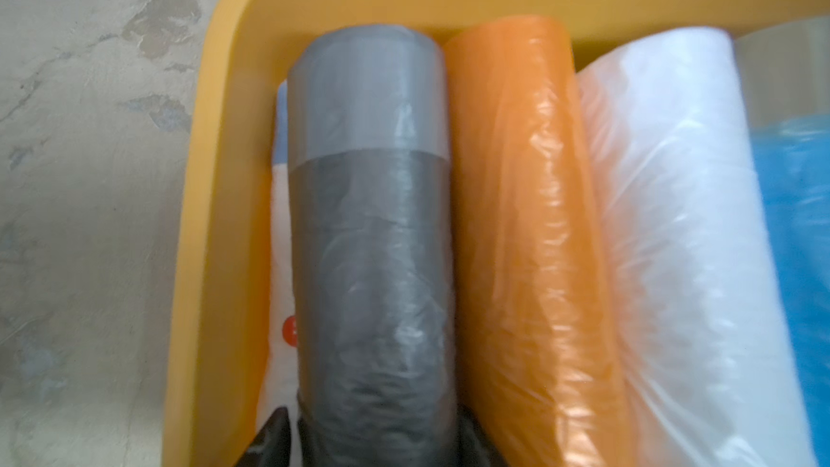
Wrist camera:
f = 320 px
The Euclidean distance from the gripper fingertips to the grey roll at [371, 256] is 5 centimeters.
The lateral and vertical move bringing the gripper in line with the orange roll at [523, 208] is 4 centimeters right and 6 centimeters up.
